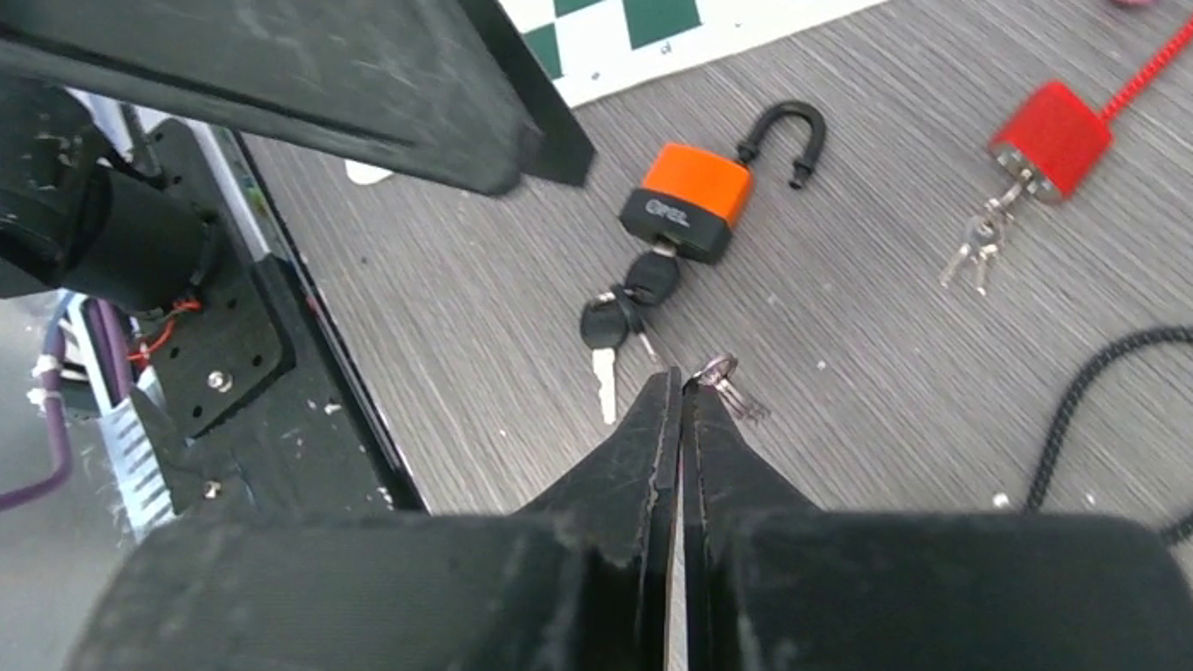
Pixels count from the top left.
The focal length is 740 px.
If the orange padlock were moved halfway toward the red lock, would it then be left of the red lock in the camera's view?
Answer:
yes
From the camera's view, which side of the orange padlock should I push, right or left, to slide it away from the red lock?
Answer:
right
